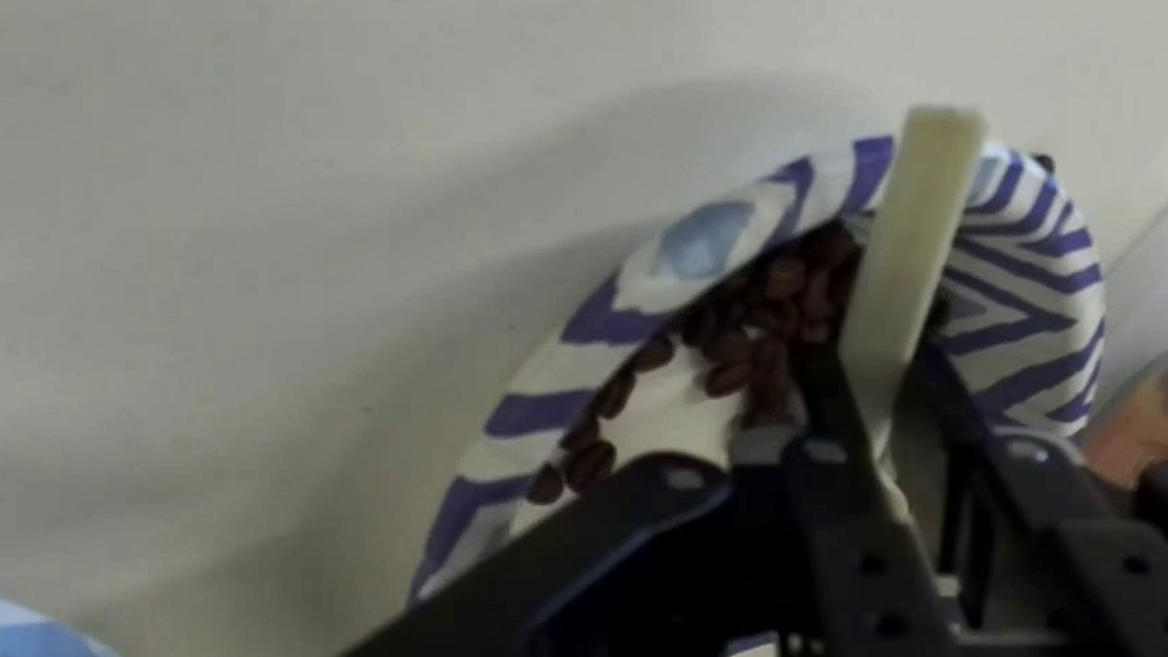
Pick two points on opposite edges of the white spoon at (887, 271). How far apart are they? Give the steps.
Physical size ≈ 1.2 cm
Edges: (860, 262), (936, 287)
Size in pixels = sqrt((936 - 860)^2 + (287 - 262)^2) = 80 px
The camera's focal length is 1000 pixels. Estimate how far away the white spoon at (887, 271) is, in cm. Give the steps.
Distance = focal length * physical size / size in pixels = 1000 * 1.2 / 80 = 15.0 cm
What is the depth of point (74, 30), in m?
0.115
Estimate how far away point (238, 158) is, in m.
0.132
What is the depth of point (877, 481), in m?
0.122
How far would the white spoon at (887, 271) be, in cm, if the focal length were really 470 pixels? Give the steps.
Distance = focal length * physical size / size in pixels = 470 * 1.2 / 80 = 7.0 cm
